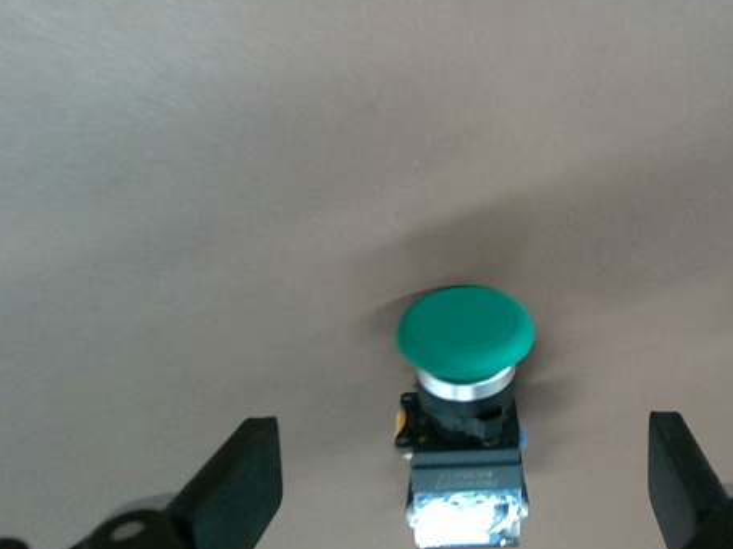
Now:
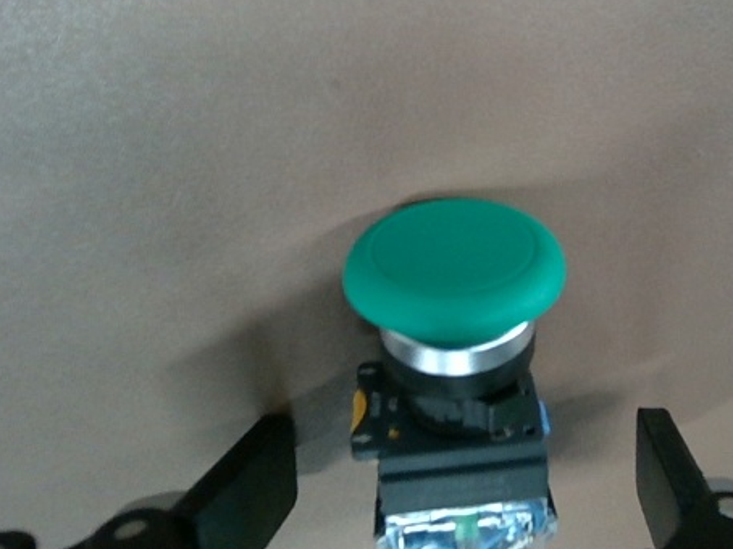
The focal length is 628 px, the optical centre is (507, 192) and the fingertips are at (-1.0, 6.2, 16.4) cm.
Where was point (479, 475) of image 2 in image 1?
[476, 469]
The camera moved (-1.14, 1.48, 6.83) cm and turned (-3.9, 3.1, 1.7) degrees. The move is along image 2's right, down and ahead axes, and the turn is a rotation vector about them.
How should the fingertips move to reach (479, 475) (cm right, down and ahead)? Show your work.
In image 1: (476, 469)
Lens distortion: small
Without the rotation = (476, 469) rotated by (3.9, -3.1, -1.7) degrees = (451, 422)
Disparity in y = 422 - 475 = -53 px
Pixels from centre = 422 - 192 = 230 px
Depth = (focal length × move down - pixels from centre × move ahead) / disparity = (628 × 1.48 - 230 × 6.83) / (-53) = (929.44 - 1570.9) / (-53) = -641.46 / (-53) = 12.1 cm
Right of the camera = (x - centre x) × depth / focal length = (479 - 507) × 12.1 / 628 = -0.5 cm
Down from the camera = (y - centre y) × depth / focal length = (475 - 192) × 12.1 / 628 = 5.5 cm
From the fingertips = (right, down, depth) - fingertips = (-0.5, 5.5, 12.1) - (-1.0, 6.2, 16.4) = (0.5, -0.7, -4.3) cm
Between the fingers? maybe
